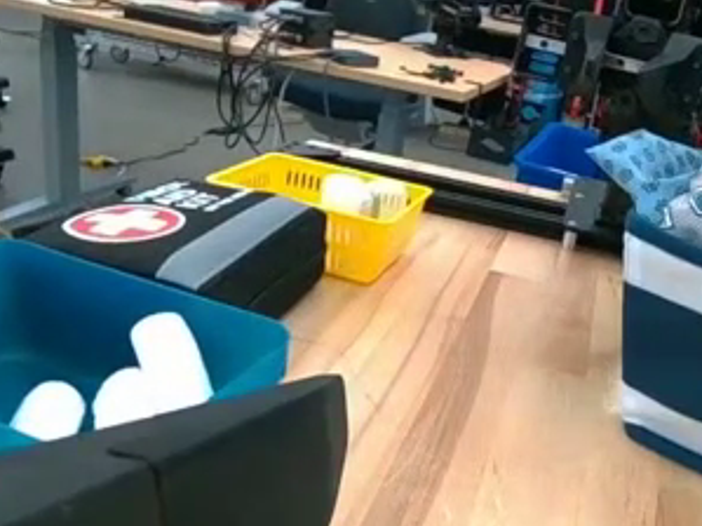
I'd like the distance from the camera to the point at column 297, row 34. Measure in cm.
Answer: 215.5cm
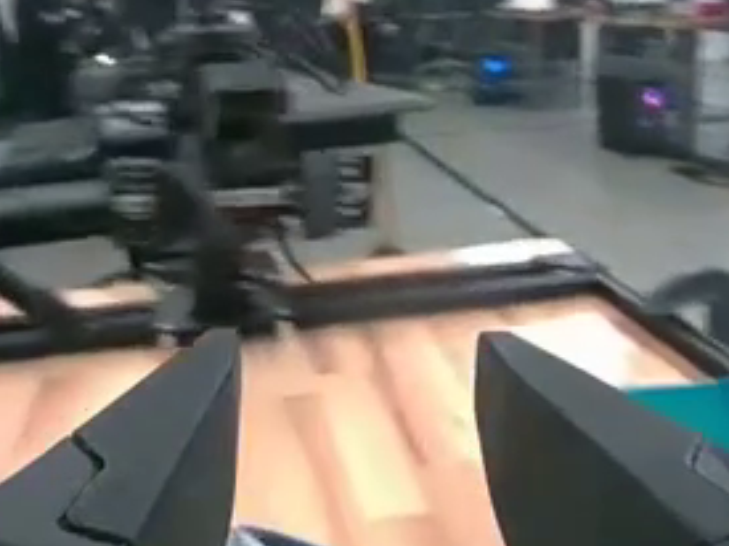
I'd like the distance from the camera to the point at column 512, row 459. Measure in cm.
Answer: 9.6cm
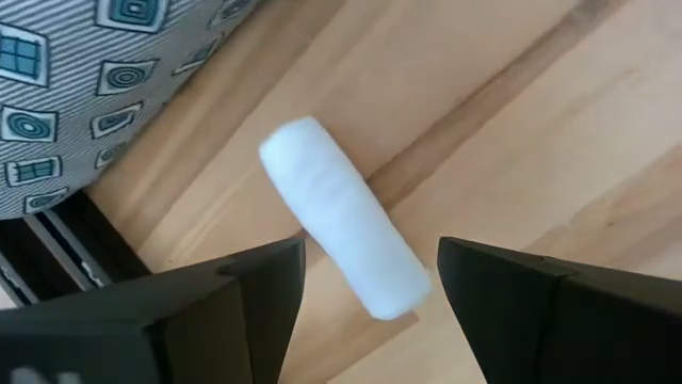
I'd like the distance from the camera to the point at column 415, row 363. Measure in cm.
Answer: 15.2cm
